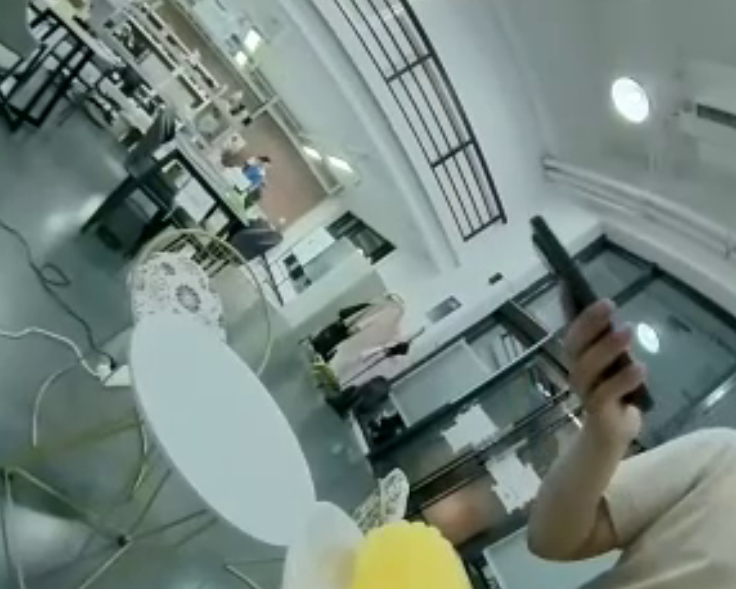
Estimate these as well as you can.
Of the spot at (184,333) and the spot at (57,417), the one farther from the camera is the spot at (57,417).
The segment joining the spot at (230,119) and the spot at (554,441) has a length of 513cm.
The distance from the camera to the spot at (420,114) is 531cm.
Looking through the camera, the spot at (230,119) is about 452cm away.
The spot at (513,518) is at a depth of 348cm.
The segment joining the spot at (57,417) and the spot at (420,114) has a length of 542cm.
